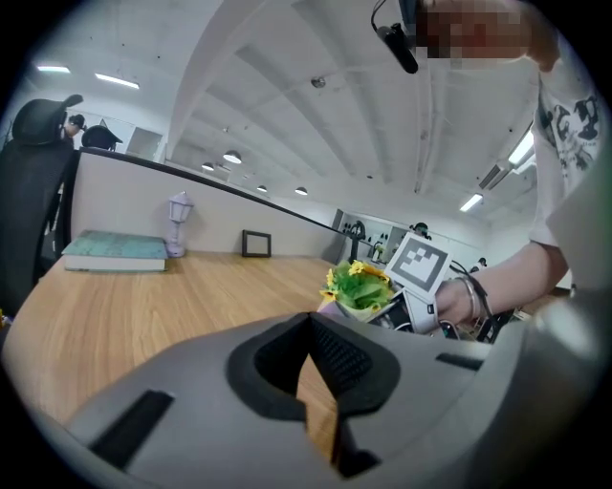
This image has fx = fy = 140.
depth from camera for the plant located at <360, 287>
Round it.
Around 26 cm

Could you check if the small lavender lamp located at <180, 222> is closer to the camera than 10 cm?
No

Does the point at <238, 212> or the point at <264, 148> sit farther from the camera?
The point at <264, 148>

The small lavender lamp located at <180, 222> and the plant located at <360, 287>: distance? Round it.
Around 49 cm

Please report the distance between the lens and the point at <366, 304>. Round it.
Around 25 cm

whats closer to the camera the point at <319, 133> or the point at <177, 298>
The point at <177, 298>

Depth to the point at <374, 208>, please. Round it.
Around 534 cm

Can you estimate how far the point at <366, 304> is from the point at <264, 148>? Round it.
Around 569 cm

